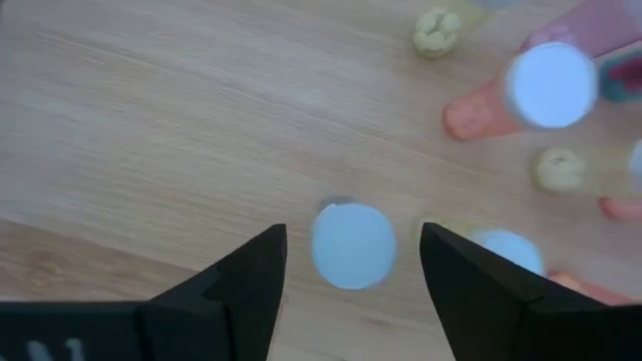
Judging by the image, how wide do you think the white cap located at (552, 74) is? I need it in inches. Roughly 1.1 inches.
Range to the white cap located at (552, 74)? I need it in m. Roughly 0.097 metres.
